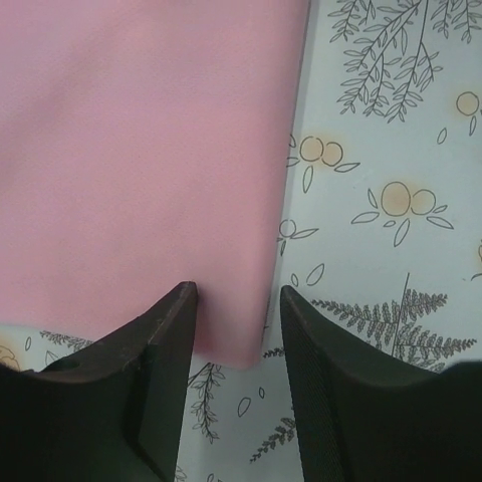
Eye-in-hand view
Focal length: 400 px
The pink cloth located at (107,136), left of the hand or right of it? Tell me briefly. Answer: Left, as far as I can tell.
What distance along the pointing axis separates the jaws from the pink cloth (centimetres)? Tell me briefly. Answer: Around 5.3 cm to go.
